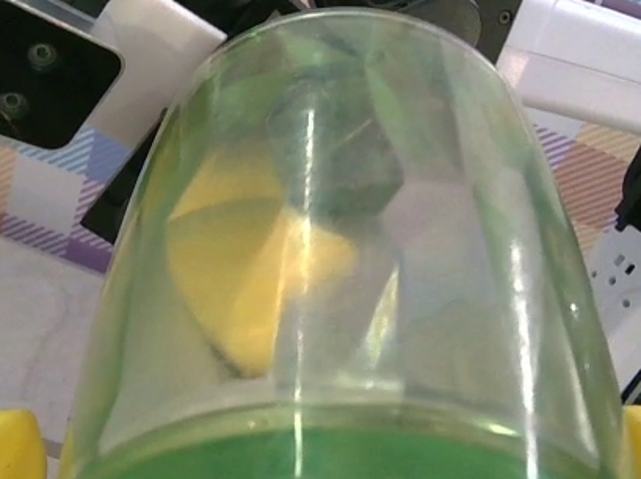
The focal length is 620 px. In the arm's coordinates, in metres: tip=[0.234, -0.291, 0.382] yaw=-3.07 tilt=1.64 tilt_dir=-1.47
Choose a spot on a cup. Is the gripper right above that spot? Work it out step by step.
Cup: at (356, 304)
Going straight down, the gripper lands: below the image
Offset right in the image: about -0.010 m
Offset up in the image: about -0.022 m (measured parallel to the ground, though from here the point appears above the landing spot)
Image right, in the arm's axes = (cos(yaw), sin(yaw)) = (cos(-3.07), sin(-3.07)) = (-0.997, -0.072)
Image up, in the arm's axes = (-sin(yaw), cos(yaw)) = (0.072, -0.997)
Move = offset right * image right + offset up * image up = -0.010 * (-0.997, -0.072) + (-0.022) * (0.072, -0.997) = (0.008, 0.023) m
Goal = tip + move = (0.234, -0.291) + (0.008, 0.023) = (0.242, -0.268) m
Distance to move = sqrt(0.008^2 + 0.023^2) = 0.024 m
Lined up (within 0.02 m)? 0.024 >= 0.02, so no
